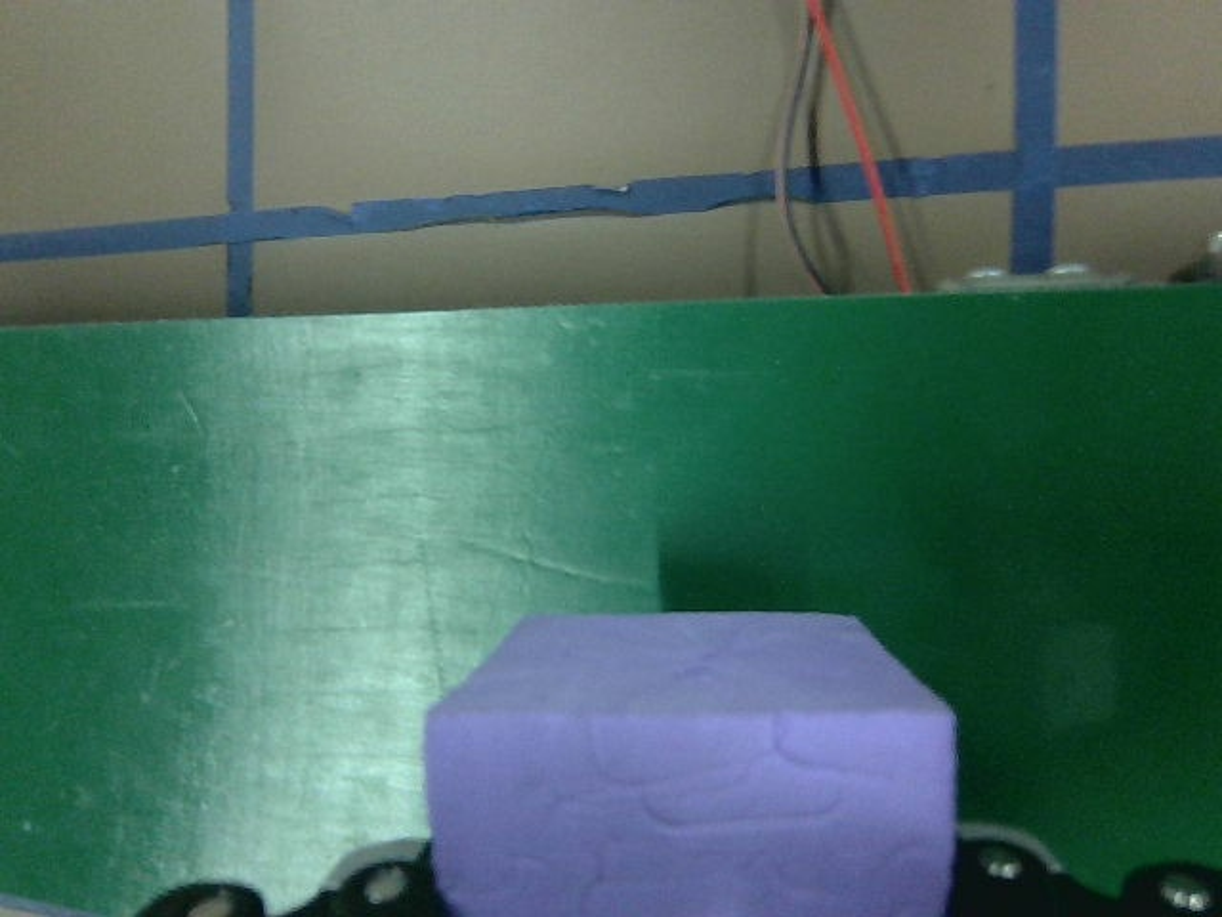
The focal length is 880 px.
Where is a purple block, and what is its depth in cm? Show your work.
Pixel: (631, 765)
Endpoints: (426, 765), (953, 765)
Apparent size = 953 - 426 = 527 px
Physical size ≈ 6.7 cm
Distance = focal length · physical size / apparent size = 880 · 6.7 / 527 = 11.2 cm
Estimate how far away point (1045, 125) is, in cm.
21.9
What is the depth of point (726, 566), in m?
0.181
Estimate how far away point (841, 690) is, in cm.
11.9
